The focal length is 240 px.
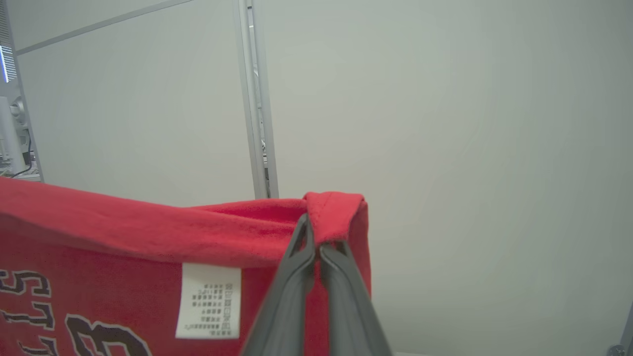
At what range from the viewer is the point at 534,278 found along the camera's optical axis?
23.81 inches

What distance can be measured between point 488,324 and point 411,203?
1.300ft

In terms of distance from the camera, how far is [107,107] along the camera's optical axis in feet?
2.854

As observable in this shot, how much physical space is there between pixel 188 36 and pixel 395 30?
1.997ft

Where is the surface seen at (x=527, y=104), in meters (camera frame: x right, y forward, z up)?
(0.488, 0.545, 0.217)

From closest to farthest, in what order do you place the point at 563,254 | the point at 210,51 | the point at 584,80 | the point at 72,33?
the point at 584,80, the point at 563,254, the point at 210,51, the point at 72,33

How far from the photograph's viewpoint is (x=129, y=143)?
871 millimetres

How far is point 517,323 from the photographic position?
635 millimetres

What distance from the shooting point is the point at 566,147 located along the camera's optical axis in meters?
0.538

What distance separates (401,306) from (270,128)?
2.161 feet

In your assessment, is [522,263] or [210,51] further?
[210,51]

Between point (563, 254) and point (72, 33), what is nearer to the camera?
point (563, 254)

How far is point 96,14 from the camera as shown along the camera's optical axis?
31.68 inches

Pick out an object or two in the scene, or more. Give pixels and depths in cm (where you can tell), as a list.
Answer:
- white care label (207, 299)
- grey post (256, 103): 72.3 cm

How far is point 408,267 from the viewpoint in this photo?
69.3 cm

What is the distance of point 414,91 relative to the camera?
0.608m

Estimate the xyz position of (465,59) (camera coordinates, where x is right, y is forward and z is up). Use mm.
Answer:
(351, 563, 327)

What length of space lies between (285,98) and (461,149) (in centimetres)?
48.9
